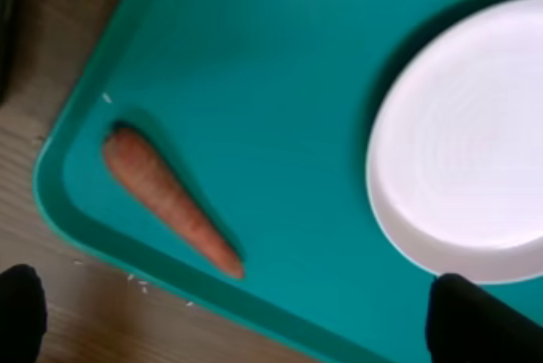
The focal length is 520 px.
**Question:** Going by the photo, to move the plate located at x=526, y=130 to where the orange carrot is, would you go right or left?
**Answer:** Left.

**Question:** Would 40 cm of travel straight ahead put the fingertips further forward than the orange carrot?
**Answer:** Yes.

